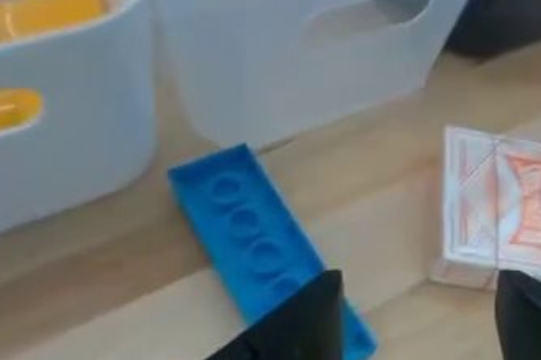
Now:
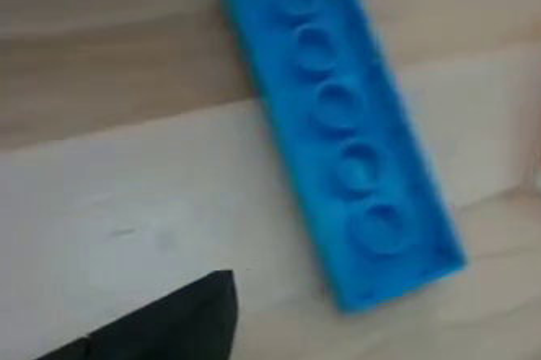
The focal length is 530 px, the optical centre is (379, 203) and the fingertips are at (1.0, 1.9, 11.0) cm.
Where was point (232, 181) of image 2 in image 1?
[201, 326]
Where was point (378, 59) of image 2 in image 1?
[291, 218]
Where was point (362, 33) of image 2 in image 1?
[278, 203]
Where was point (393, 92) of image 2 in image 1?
[304, 237]
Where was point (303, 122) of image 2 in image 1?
[244, 274]
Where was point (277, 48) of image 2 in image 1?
[219, 228]
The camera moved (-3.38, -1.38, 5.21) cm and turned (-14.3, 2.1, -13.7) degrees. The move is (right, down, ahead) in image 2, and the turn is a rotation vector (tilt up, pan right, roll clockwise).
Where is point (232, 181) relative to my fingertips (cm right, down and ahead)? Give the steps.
In image 1: (201, 326)
Lens distortion: small
Corrected for the turn = (201, 326) rotated by (14.3, -2.1, 13.7) degrees = (174, 146)
Disparity in x = 174 - 232 = -58 px
Pixels from centre = 174 - 379 = -205 px
Depth = (focal length * move right - pixels from centre * move ahead) / disparity = (530 * (-3.38) - (-205) * 5.21) / (-58) = (-1791.4 - (-1068.05)) / (-58) = -723.35 / (-58) = 12.5 cm
Right of the camera = (x - centre x) * depth / focal length = (232 - 379) * 12.5 / 530 = -3.5 cm
Down from the camera = (y - centre y) * depth / focal length = (181 - 203) * 12.5 / 530 = -0.5 cm
From the fingertips = (right, down, depth) - fingertips = (-3.5, -0.5, 12.5) - (1.0, 1.9, 11.0) = (-4.5, -2.4, 1.5) cm
Would the fingertips close on that exact spot? no
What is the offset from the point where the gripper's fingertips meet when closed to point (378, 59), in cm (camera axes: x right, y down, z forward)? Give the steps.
In image 1: (291, 218)
Lens distortion: small
Corrected for the turn = (291, 218) rotated by (14.3, -2.1, 13.7) degrees = (283, 60)
Disparity in x = 283 - 378 = -95 px
Pixels from centre = 283 - 379 = -96 px
Depth = (focal length * move right - pixels from centre * move ahead) / disparity = (530 * (-3.38) - (-96) * 5.21) / (-95) = (-1791.4 - (-500.16)) / (-95) = -1291.24 / (-95) = 13.6 cm
Right of the camera = (x - centre x) * depth / focal length = (378 - 379) * 13.6 / 530 = 0.0 cm
Down from the camera = (y - centre y) * depth / focal length = (59 - 203) * 13.6 / 530 = -3.7 cm
From the fingertips = (right, down, depth) - fingertips = (0.0, -3.7, 13.6) - (1.0, 1.9, 11.0) = (-1.0, -5.6, 2.6) cm
Would the fingertips close on that exact spot? no
